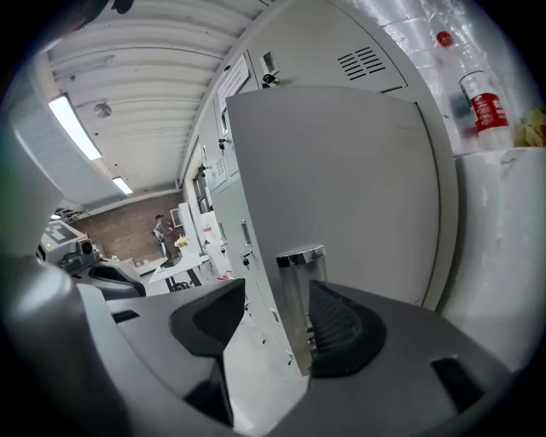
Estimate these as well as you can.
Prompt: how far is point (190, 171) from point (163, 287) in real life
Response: About 2.95 m

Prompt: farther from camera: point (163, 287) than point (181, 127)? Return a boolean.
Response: True

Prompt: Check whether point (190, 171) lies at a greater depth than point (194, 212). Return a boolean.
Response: False

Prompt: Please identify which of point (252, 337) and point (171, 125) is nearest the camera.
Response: Point (252, 337)

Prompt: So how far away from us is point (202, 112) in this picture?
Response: About 1.36 m

